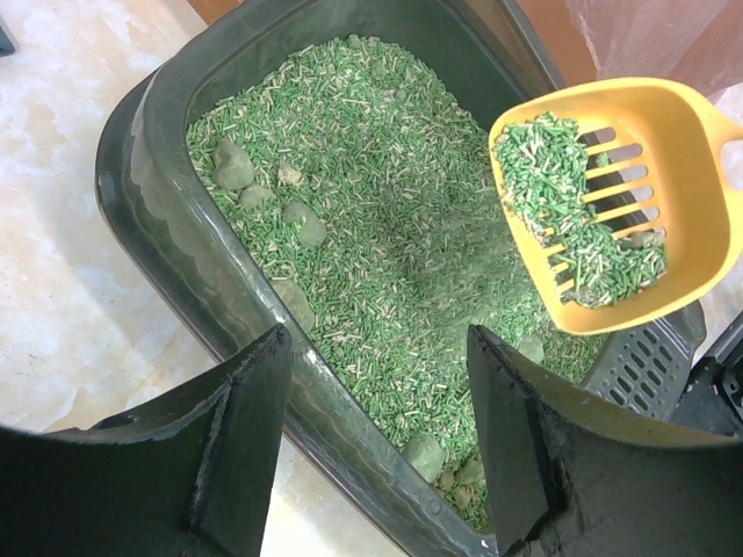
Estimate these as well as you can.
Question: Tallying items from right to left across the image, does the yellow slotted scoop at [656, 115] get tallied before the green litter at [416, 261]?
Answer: yes

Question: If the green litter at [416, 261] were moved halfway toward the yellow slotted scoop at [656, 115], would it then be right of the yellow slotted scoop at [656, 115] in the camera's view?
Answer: no

